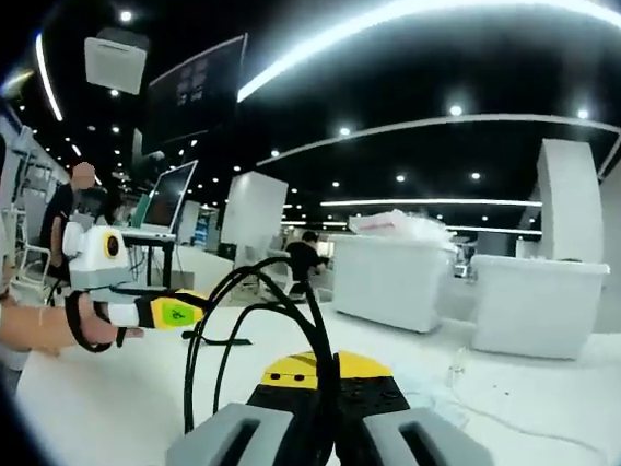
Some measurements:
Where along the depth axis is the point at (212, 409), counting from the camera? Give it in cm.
19.3 cm.
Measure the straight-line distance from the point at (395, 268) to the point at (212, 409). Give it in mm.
591 mm.
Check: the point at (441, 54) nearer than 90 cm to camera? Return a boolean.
False
